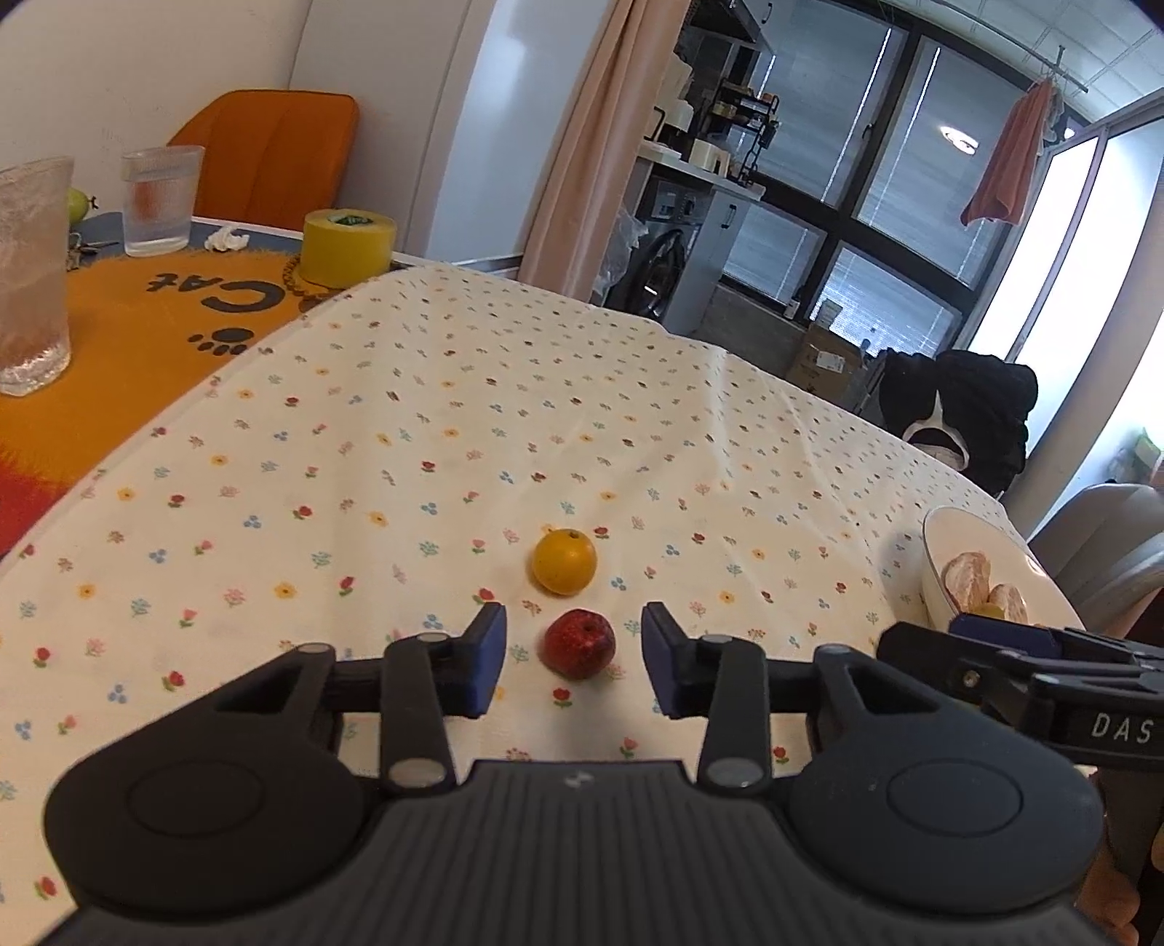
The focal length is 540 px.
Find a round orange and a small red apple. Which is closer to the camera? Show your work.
Round orange: at (564, 563), depth ≈ 20.3 cm
Small red apple: at (580, 642), depth ≈ 17.4 cm
Comparison: 17.4 < 20.3
Answer: small red apple
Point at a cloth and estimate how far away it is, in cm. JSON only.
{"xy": [365, 481], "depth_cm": 20.5}
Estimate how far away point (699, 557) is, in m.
0.257
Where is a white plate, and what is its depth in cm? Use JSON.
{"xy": [951, 530], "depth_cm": 31.4}
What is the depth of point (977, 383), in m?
0.990
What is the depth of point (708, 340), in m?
2.760
